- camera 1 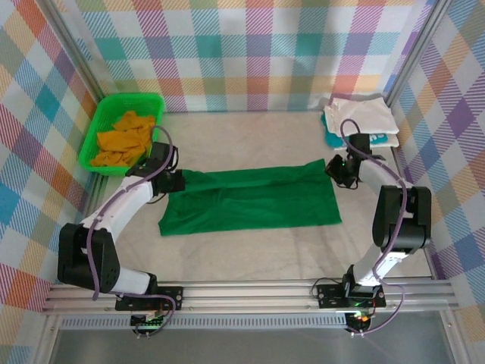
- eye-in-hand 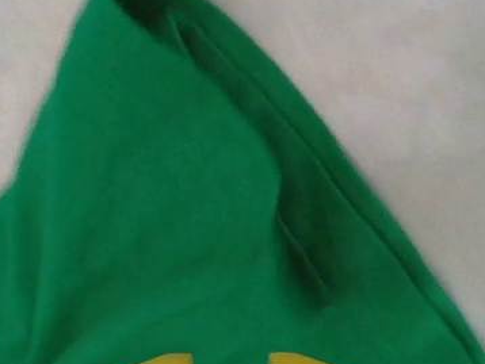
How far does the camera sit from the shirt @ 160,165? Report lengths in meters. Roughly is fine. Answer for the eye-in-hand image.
0.16 m
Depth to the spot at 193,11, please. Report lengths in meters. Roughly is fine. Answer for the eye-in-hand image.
0.14 m
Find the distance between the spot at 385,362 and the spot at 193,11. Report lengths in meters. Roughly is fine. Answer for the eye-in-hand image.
0.11 m
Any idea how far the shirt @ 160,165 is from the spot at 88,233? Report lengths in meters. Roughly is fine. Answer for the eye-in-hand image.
0.04 m
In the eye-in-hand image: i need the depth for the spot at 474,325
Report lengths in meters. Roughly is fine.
0.13 m
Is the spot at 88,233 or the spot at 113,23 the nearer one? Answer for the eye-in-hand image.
the spot at 113,23
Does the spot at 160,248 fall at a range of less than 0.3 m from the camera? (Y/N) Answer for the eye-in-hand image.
Y
